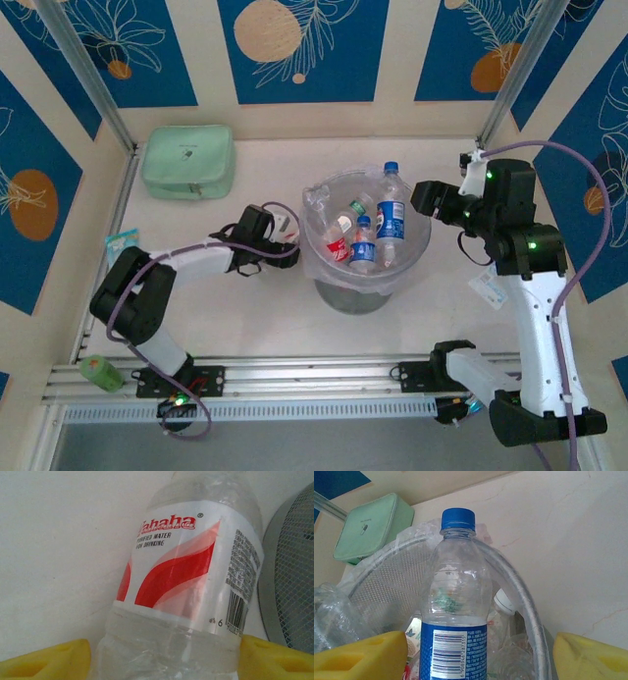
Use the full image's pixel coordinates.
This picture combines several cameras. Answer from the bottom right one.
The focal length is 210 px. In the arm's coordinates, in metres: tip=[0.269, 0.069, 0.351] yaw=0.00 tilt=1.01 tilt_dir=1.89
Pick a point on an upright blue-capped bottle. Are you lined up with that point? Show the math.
Upright blue-capped bottle: at (456, 614)
Where the gripper would land if lowered straight down: (566, 664)
Gap right in the image ~ -0.042 m
Gap up in the image ~ 0.027 m
Image right, in the arm's axes = (cos(yaw), sin(yaw)) = (cos(0.00), sin(0.00)) = (1.000, 0.000)
Image up, in the arm's axes = (-sin(yaw), cos(yaw)) = (0.000, 1.000)
Move = gap right * image right + gap up * image up = -0.042 * (1.000, 0.000) + 0.027 * (0.000, 1.000) = (-0.042, 0.027) m
Target = tip + move = (0.269, 0.069) + (-0.042, 0.027) = (0.227, 0.096) m
Length of the move = sqrt((-0.042)**2 + 0.027**2) = 0.050 m
Lined up (within 0.02 m)? 0.050 >= 0.02, so no
